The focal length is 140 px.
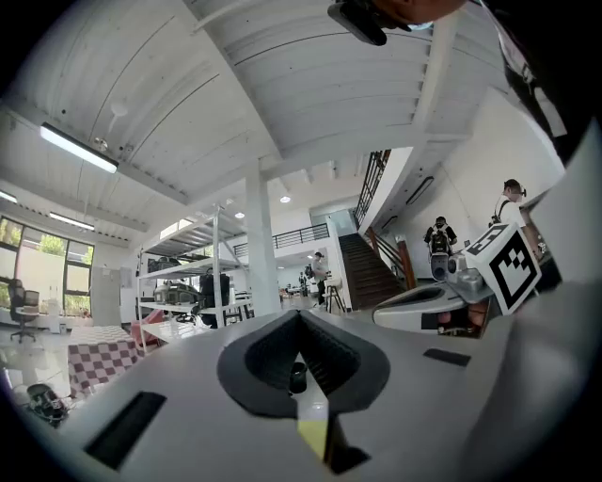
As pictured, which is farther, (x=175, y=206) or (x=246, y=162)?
(x=175, y=206)

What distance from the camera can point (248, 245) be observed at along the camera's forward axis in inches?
60.58

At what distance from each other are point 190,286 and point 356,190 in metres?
7.677

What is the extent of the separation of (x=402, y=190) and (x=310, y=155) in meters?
2.972

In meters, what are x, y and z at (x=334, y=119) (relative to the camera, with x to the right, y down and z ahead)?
(0.436, -1.497, 1.399)

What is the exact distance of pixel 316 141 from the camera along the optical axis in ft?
5.581

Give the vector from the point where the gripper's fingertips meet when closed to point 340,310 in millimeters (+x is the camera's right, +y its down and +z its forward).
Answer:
(1000, 1618, 3010)

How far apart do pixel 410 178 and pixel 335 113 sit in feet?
8.364

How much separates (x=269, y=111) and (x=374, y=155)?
131.24 inches

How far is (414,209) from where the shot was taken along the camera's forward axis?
359.4 centimetres

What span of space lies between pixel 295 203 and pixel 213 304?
23.019ft

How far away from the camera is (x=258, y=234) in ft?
5.045

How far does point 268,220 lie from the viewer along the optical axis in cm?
174.8

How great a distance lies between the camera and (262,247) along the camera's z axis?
4.884 ft

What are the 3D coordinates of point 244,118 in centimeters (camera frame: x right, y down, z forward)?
(-61.1, -136.8, 122.9)

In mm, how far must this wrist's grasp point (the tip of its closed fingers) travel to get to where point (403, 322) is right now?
104

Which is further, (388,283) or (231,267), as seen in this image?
(388,283)

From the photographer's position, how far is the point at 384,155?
281.3 centimetres

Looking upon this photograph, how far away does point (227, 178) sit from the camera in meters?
1.949

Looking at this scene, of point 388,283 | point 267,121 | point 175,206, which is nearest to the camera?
point 267,121

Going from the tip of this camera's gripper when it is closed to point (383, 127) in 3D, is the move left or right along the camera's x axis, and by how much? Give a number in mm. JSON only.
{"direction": "right", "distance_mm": 1183}

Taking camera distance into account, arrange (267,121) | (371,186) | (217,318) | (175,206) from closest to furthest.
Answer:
(217,318) < (267,121) < (175,206) < (371,186)

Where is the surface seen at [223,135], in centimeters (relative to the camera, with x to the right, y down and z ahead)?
(-91.3, -127.9, 136.0)

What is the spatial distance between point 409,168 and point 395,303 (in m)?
2.993

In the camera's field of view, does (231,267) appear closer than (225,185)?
Yes

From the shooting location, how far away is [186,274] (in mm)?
1553

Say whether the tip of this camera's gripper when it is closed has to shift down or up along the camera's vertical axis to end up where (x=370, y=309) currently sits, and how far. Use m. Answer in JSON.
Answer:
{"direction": "down", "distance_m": 1.384}
